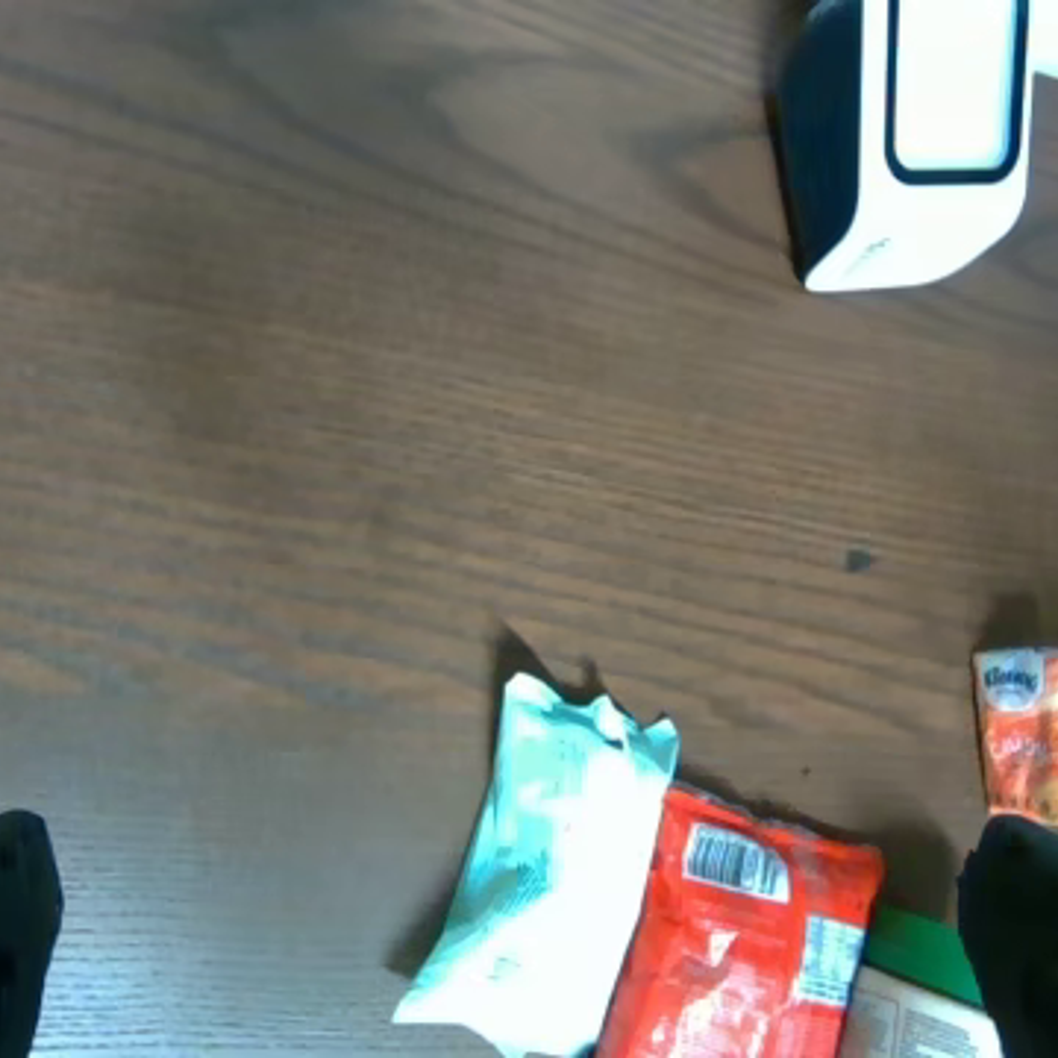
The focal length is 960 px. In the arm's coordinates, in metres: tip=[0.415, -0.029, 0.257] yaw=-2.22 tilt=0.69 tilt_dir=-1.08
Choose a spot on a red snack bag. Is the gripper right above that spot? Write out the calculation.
Red snack bag: pixel (759, 894)
Where the gripper would land: (254, 733)
Gap right in the picture ≈ 0.187 m
Gap up in the picture ≈ -0.061 m
Picture right, in the arm's axes = (cos(yaw), sin(yaw)) = (cos(-2.22), sin(-2.22)) = (-0.605, -0.797)
Picture up, in the arm's axes = (-sin(yaw), cos(yaw)) = (0.797, -0.605)
Move = gap right × picture right + gap up × picture up = 0.187 × (-0.605, -0.797) + (-0.061) × (0.797, -0.605) = (-0.162, -0.112) m
Target = tip + move = (0.415, -0.029) + (-0.162, -0.112) = (0.253, -0.141) m
Distance to move = √((-0.162)² + (-0.112)²) = 0.197 m
Lined up (within 0.02 m)? 0.197 ≥ 0.02, so no
